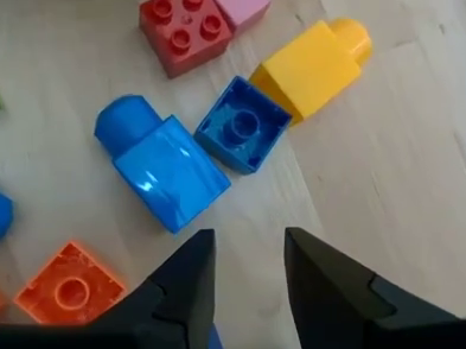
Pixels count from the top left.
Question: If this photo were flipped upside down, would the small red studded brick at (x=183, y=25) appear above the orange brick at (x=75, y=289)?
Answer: no

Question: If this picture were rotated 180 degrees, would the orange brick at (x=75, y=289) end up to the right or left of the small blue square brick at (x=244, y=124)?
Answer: right

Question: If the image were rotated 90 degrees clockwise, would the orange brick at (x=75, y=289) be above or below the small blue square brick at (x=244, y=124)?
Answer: above

